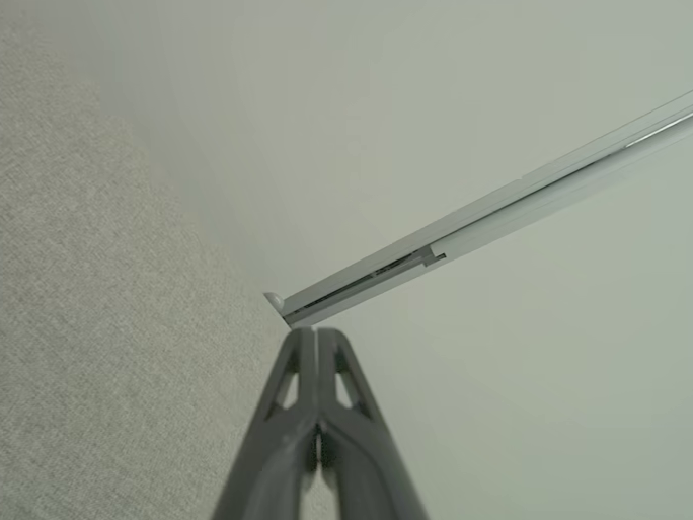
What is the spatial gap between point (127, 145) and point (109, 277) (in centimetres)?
14.9

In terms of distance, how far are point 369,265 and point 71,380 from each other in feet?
2.02

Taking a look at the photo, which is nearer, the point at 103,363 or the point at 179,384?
the point at 103,363

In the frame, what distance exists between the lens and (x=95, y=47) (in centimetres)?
65.0

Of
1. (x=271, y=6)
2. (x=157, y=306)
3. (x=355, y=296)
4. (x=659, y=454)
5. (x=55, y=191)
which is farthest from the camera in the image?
(x=659, y=454)

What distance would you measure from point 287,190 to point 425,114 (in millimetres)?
220

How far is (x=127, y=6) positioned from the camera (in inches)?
24.87

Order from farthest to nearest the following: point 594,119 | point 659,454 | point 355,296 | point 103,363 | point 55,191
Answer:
point 659,454 > point 355,296 > point 594,119 > point 55,191 > point 103,363

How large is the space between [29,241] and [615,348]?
0.90 m

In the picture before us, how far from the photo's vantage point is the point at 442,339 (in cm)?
85.2

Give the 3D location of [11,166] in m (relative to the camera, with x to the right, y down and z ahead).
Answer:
(-0.165, -0.046, 0.240)

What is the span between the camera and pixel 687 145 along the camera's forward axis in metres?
0.72

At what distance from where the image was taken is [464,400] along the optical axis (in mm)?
909

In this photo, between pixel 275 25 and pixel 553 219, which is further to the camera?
pixel 553 219

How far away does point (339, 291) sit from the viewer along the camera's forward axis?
32.72 inches

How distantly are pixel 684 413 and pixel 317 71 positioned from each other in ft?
2.93

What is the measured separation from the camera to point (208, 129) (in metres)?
0.70

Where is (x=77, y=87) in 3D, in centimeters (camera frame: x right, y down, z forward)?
(-18.7, -12.0, 34.7)

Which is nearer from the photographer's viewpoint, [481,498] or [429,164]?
[429,164]

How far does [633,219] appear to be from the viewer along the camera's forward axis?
760 millimetres

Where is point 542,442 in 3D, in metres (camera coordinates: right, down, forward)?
(0.387, 0.359, 0.950)

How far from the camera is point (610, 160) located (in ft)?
2.40

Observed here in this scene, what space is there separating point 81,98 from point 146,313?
6.81 inches
